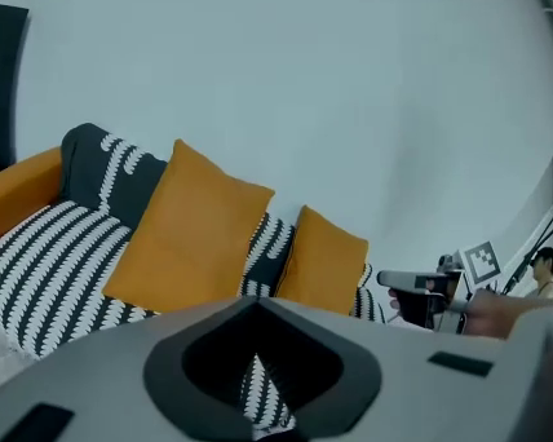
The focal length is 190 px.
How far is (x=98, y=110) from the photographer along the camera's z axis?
48.1 centimetres

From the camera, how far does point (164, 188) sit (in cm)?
48.0

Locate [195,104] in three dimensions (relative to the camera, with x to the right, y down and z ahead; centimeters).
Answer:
(-25.8, -37.9, 53.5)

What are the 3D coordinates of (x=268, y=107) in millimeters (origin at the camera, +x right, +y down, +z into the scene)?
(-23, -365, 571)

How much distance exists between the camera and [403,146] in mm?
680

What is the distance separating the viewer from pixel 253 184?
25.88 inches

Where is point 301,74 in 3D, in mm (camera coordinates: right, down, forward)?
(88, -458, 518)

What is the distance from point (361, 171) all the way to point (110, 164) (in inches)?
36.89

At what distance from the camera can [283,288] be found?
67.7cm

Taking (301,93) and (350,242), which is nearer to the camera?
(301,93)

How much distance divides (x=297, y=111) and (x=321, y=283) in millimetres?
601

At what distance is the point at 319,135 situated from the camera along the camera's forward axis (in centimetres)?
63.6

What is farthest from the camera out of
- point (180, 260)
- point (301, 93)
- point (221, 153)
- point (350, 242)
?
point (350, 242)

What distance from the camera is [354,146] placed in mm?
669

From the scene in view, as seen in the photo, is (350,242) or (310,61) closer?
(310,61)

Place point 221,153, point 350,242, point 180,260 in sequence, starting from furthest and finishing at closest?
1. point 350,242
2. point 221,153
3. point 180,260

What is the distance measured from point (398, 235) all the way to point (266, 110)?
2.877ft

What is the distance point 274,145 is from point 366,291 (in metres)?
0.82

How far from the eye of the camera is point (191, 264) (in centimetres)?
49.4

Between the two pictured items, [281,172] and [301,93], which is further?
[281,172]

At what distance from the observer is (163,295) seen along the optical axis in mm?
465

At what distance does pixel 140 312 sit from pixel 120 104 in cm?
68.7

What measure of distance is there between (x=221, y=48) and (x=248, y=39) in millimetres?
88
